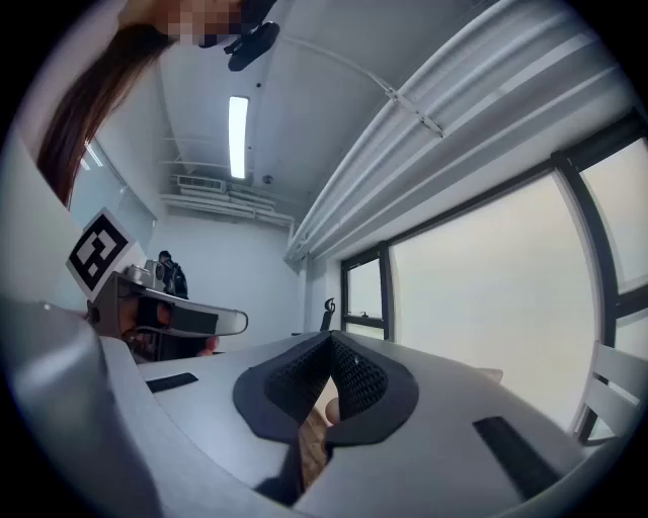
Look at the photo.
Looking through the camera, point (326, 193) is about 1.22 m away.
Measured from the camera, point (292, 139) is 1.81 m away.
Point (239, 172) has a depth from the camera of 1.82 m.
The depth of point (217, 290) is 2.28 m.
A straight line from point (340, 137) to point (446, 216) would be 1.72 m long.
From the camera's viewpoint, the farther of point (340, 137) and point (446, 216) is point (340, 137).
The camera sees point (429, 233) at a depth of 1.22 m.
